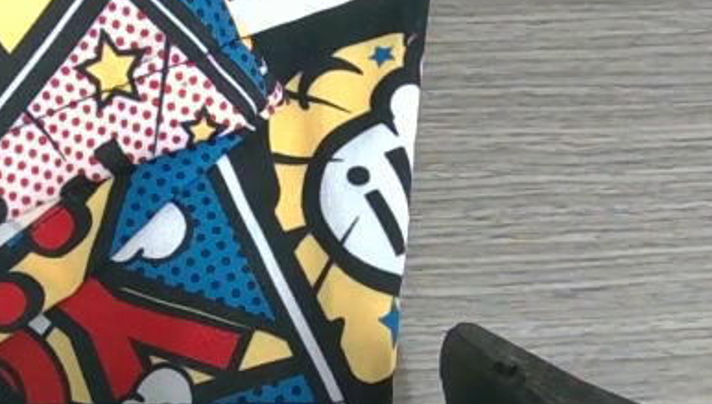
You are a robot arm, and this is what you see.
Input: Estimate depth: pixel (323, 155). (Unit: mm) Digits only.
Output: 185
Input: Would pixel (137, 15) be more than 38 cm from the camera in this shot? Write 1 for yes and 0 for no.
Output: 0
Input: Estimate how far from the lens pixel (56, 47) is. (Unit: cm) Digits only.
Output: 16.8
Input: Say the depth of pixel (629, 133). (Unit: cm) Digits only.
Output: 21.4
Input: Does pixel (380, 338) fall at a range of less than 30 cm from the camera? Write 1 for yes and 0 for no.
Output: 1
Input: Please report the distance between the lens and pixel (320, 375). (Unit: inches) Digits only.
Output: 6.5
